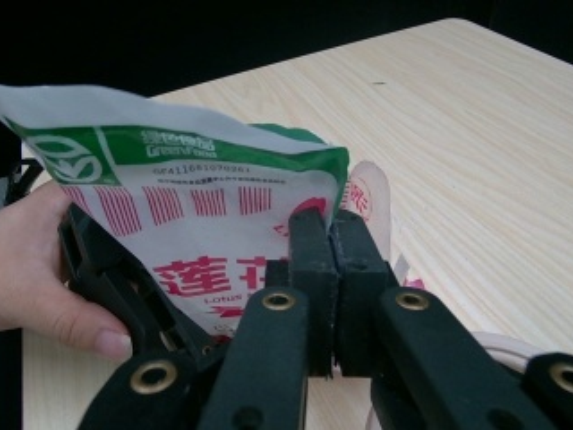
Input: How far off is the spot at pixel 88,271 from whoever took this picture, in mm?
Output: Around 177 millimeters
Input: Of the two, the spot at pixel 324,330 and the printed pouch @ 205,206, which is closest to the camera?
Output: The spot at pixel 324,330
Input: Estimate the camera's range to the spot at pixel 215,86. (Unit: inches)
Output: Around 18.1 inches
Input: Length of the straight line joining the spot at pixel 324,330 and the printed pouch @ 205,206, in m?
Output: Around 0.048 meters
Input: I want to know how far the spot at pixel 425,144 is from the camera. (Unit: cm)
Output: Around 36.3 centimeters
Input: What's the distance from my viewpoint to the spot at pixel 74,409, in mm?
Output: Around 216 millimeters
